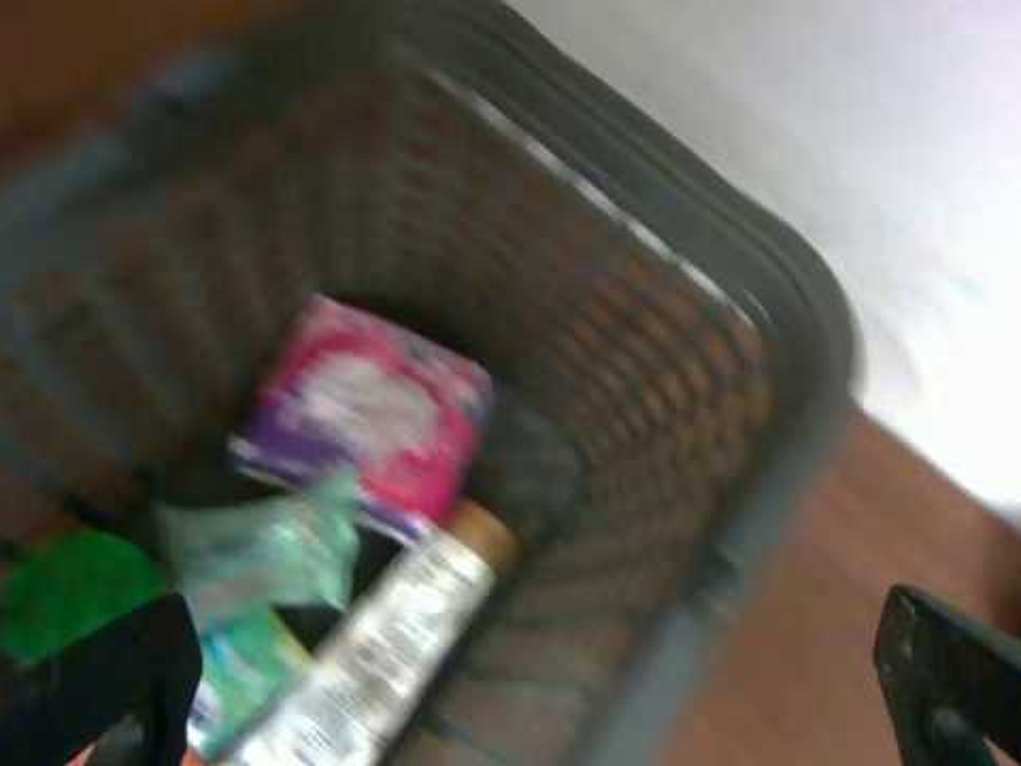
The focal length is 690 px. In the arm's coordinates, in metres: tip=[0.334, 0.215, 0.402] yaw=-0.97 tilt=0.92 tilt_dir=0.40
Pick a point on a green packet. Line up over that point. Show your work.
Green packet: pixel (254, 652)
Going straight down, the gripper lands at: (383, 685)
Offset right in the image: about -0.077 m
Offset up in the image: about 0.017 m
Image right, in the arm's axes = (cos(yaw), sin(yaw)) = (cos(-0.97), sin(-0.97)) = (0.565, -0.825)
Image up, in the arm's axes = (-sin(yaw), cos(yaw)) = (0.825, 0.565)
Move = offset right * image right + offset up * image up = -0.077 * (0.565, -0.825) + 0.017 * (0.825, 0.565) = (-0.029, 0.073) m
New position = tip + move = (0.334, 0.215) + (-0.029, 0.073) = (0.305, 0.288) m
Distance to move = sqrt((-0.029)^2 + 0.073^2) = 0.079 m
Lined up before moving (within 0.02 m)? 0.079 >= 0.02, so no
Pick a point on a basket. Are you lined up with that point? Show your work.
Basket: pixel (381, 158)
Going straight down, the gripper lands at: (383, 685)
Offset right in the image: about -0.037 m
Offset up in the image: about 0.281 m
Image right, in the arm's axes = (cos(yaw), sin(yaw)) = (cos(-0.97), sin(-0.97)) = (0.565, -0.825)
Image up, in the arm's axes = (-sin(yaw), cos(yaw)) = (0.825, 0.565)
Move = offset right * image right + offset up * image up = -0.037 * (0.565, -0.825) + 0.281 * (0.825, 0.565) = (0.211, 0.189) m
New position = tip + move = (0.334, 0.215) + (0.211, 0.189) = (0.545, 0.404) m
Distance to move = sqrt(0.211^2 + 0.189^2) = 0.283 m
Lined up (within 0.02 m)? 0.283 >= 0.02, so no
